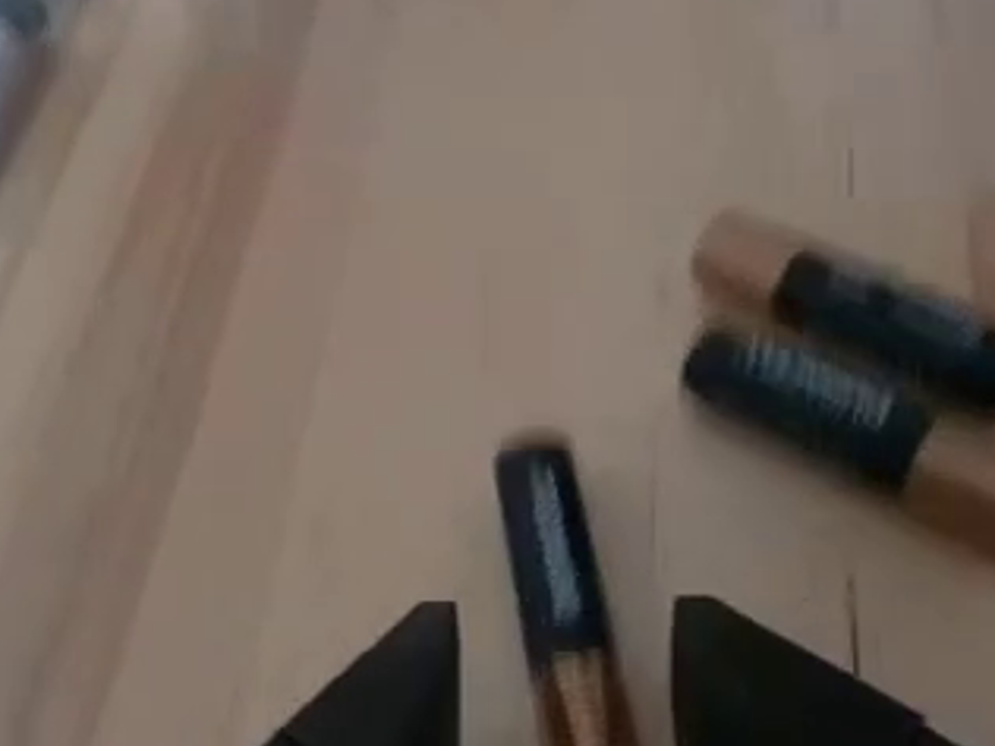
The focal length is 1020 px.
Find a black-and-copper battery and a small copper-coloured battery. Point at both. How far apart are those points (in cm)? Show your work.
Black-and-copper battery: at (558, 587), depth ≈ 11.8 cm
Small copper-coloured battery: at (839, 413), depth ≈ 11.9 cm
Difference in the image plane ≈ 3.9 cm
Depth difference = 11.9 - 11.8 = 0.1 cm
Total distance = sqrt(difference in the image plane^2 + depth difference^2) = sqrt(3.9^2 + 0.1^2) = 3.9 cm
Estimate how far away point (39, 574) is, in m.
0.15
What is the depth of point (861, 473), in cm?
12.0
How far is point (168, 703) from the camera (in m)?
0.13
